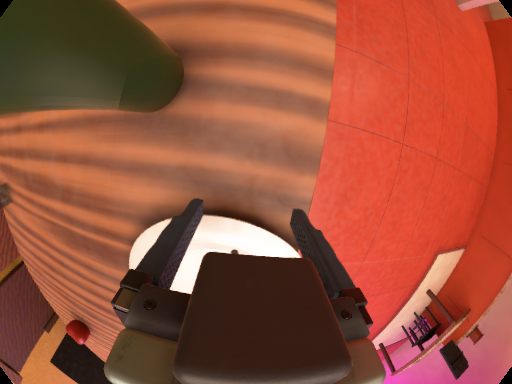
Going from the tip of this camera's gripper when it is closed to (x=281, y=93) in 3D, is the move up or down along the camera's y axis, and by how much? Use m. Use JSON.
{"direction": "up", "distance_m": 0.113}

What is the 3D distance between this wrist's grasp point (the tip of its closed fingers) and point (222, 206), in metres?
0.04

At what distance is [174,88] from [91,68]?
3.94 inches

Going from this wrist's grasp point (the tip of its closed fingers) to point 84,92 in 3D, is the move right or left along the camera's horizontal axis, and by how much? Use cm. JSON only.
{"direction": "left", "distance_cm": 7.7}

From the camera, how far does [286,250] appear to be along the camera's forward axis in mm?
198

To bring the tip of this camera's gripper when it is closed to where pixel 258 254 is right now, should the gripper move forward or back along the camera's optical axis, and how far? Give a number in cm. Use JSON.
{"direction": "forward", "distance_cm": 3.3}

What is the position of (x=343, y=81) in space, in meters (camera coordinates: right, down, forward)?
(0.471, -0.595, 0.806)

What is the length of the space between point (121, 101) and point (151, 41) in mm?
45

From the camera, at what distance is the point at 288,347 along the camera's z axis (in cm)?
2.4

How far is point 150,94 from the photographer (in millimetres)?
113

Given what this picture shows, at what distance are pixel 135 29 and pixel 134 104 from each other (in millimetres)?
60

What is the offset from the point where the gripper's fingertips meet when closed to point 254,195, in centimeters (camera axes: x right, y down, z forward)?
(0.6, -1.5, 2.7)

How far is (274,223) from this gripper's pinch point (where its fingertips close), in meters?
0.05

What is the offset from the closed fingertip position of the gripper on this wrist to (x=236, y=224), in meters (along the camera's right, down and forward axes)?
(-0.012, 0.014, 0.017)

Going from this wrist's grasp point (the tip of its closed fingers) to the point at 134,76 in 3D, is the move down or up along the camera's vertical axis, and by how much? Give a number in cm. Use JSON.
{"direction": "up", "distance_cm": 8.8}

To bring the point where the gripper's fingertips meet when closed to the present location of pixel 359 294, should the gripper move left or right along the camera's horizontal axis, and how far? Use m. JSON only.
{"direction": "right", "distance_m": 0.057}

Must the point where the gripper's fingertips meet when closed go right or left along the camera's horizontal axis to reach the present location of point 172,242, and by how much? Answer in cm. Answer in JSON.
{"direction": "left", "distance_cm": 4.0}

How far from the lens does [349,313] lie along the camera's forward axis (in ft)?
0.17

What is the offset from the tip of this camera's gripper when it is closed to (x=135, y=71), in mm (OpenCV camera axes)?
(-64, -90, -89)

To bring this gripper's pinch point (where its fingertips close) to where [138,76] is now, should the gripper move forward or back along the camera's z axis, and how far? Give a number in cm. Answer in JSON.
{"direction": "back", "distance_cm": 8.3}
